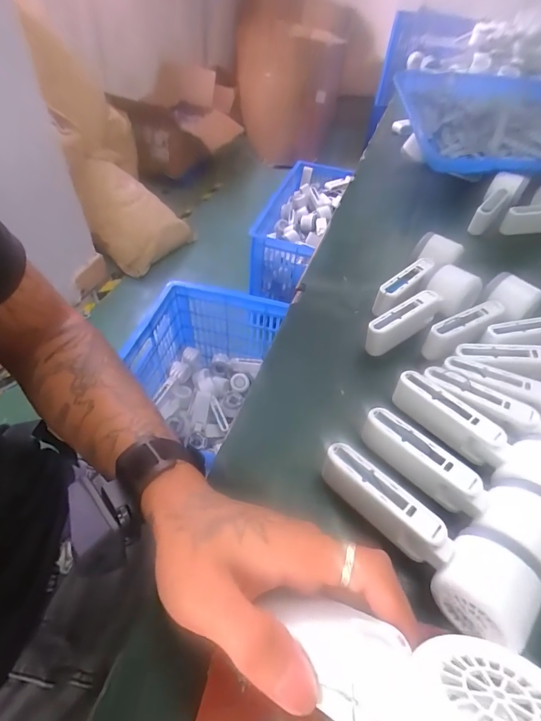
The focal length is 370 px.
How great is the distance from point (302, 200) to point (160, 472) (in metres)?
1.28

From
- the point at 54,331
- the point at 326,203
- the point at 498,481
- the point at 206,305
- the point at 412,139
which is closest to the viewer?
the point at 498,481

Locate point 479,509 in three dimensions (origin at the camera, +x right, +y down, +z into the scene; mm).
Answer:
(162, 115, 284)

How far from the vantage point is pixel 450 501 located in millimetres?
305

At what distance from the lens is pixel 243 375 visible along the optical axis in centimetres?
106.8

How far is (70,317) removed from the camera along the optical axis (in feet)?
1.11

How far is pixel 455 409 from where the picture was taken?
33.5 centimetres

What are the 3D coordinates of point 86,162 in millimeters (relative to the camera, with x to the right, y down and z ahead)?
(-704, -760, 1406)

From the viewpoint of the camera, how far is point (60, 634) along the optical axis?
0.34m

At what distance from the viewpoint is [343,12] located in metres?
1.04

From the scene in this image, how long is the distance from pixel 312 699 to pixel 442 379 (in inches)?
11.18

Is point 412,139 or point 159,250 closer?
point 412,139

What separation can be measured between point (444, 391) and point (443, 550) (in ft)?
0.48

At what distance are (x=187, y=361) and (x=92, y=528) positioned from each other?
34.54 inches

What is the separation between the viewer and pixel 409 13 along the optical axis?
3.855 feet

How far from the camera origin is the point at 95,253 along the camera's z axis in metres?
1.45

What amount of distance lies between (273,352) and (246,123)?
210.1 cm

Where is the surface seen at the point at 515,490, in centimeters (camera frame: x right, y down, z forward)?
(18.7, 9.9, 27.9)

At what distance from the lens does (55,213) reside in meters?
1.36

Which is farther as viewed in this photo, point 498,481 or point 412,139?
point 412,139

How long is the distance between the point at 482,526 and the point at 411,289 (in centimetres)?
26.7

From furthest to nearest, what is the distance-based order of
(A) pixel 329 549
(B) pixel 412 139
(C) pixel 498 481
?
(B) pixel 412 139
(C) pixel 498 481
(A) pixel 329 549

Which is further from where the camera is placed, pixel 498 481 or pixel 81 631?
pixel 81 631
